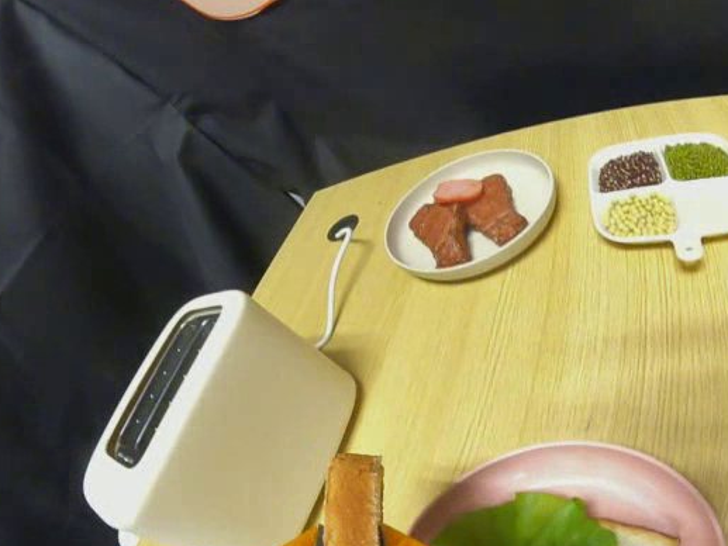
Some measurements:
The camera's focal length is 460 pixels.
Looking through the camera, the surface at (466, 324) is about 41 cm away.
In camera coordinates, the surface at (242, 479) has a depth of 29 cm.
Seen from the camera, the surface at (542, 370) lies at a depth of 33 cm.
